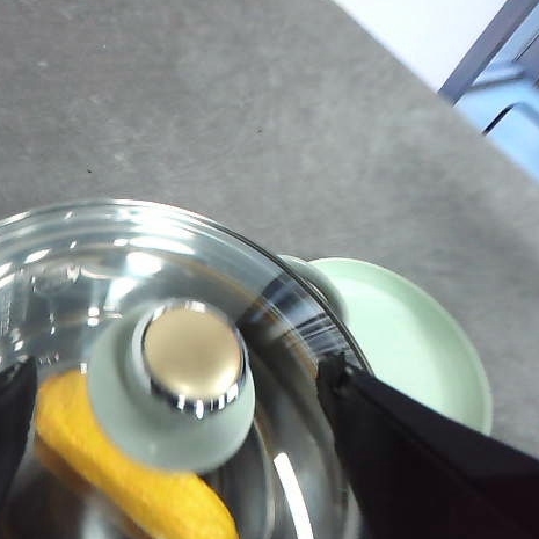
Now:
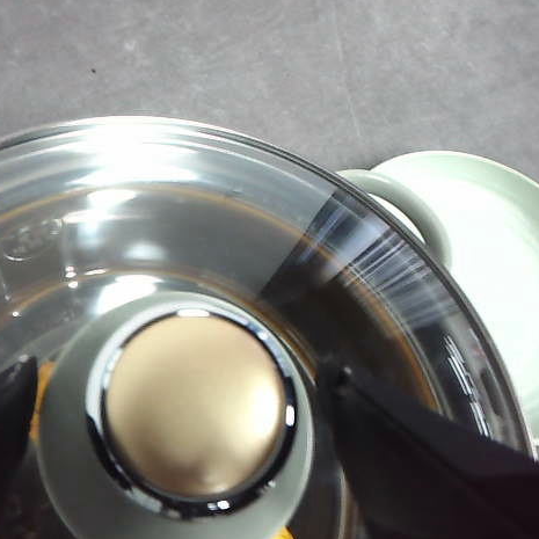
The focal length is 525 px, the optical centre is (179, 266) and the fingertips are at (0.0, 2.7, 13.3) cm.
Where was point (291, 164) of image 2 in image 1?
[246, 245]
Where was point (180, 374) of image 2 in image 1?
[184, 337]
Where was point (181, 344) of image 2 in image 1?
[184, 323]
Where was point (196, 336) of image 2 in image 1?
[193, 321]
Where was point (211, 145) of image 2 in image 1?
[190, 226]
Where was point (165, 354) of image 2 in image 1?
[175, 327]
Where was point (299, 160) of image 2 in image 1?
[252, 243]
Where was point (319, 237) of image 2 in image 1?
[268, 303]
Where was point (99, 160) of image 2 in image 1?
[114, 230]
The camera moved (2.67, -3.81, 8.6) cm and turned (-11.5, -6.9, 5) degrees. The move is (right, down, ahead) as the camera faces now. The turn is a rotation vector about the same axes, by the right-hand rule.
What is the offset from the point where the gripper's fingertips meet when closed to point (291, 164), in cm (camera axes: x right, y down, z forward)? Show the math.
Same point in image 1: (246, 245)
Lens distortion: small
Corrected for the turn = (246, 245) rotated by (11.5, 6.9, -5) degrees = (308, 126)
Disparity in y = 126 - 164 = -38 px
Pixels from centre = 126 - 266 = -140 px
Depth = (focal length · move down - pixels from centre · move ahead) / disparity = (525 · (-3.81) - (-140) · 8.6) / (-38) = (-2000.25 - (-1204)) / (-38) = -796.25 / (-38) = 21.0 cm
Right of the camera = (x - centre x) · depth / focal length = (291 - 179) · 21.0 / 525 = 4.5 cm
Down from the camera = (y - centre y) · depth / focal length = (164 - 266) · 21.0 / 525 = -4.1 cm
From the fingertips = (right, down, depth) - fingertips = (4.5, -4.1, 21.0) - (0.0, 2.7, 13.3) = (4.5, -6.8, 7.7) cm
Would closing now pinch that exact spot? no
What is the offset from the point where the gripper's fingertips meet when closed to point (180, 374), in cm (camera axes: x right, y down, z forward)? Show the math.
Same point in image 1: (184, 337)
Lens distortion: small
Corrected for the turn = (184, 337) rotated by (11.5, 6.9, -5) degrees = (249, 228)
Disparity in y = 228 - 374 = -146 px
Pixels from centre = 228 - 266 = -38 px
Depth = (focal length · move down - pixels from centre · move ahead) / disparity = (525 · (-3.81) - (-38) · 8.6) / (-146) = (-2000.25 - (-326.8)) / (-146) = -1673.45 / (-146) = 11.5 cm
Right of the camera = (x - centre x) · depth / focal length = (180 - 179) · 11.5 / 525 = 0.0 cm
Down from the camera = (y - centre y) · depth / focal length = (374 - 266) · 11.5 / 525 = 2.4 cm
From the fingertips = (right, down, depth) - fingertips = (0.0, 2.4, 11.5) - (0.0, 2.7, 13.3) = (0.0, -0.3, -1.8) cm
Would closing now pinch that exact spot? yes
